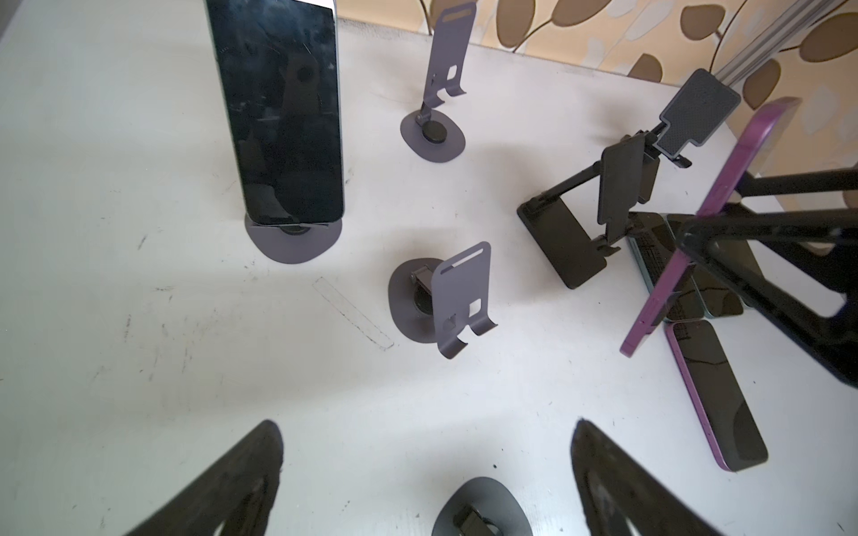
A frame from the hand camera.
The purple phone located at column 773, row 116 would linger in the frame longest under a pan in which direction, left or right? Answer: right
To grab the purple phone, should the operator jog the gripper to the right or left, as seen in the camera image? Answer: right
